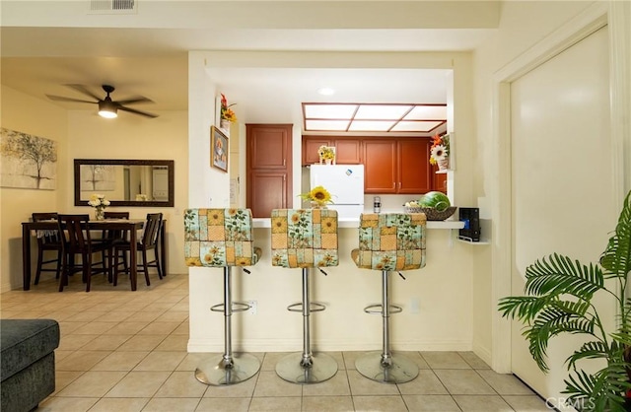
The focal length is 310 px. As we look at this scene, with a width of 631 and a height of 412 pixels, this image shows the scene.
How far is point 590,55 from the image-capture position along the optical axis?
1.42 meters

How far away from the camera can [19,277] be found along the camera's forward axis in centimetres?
398

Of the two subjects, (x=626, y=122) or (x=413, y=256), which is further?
(x=413, y=256)

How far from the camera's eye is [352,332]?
2.33 m

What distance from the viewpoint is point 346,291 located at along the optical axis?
2.32 metres

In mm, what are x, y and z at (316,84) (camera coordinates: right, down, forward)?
(12, -1025, 2645)

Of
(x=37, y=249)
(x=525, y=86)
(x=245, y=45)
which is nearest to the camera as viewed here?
(x=525, y=86)

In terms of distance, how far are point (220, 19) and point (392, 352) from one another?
2.57 metres

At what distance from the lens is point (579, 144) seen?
1486mm

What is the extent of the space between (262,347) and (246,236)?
3.17 ft

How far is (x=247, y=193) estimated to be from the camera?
4.12m

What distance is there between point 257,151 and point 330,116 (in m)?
1.05

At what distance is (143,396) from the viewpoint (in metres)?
1.78

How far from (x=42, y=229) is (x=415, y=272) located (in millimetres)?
4402

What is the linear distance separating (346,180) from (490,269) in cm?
246

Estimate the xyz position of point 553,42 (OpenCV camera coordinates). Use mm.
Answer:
(1174, -804, 1548)

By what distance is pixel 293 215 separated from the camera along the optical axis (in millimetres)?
1872

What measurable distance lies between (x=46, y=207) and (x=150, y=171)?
142cm

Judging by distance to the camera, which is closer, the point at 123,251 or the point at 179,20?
the point at 179,20

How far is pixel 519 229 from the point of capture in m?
1.92

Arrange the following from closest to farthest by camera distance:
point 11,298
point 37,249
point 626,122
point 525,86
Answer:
point 626,122 < point 525,86 < point 11,298 < point 37,249

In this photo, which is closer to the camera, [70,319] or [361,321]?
[361,321]

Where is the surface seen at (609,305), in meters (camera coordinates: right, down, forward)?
(1.25, 0.42, 1.33)
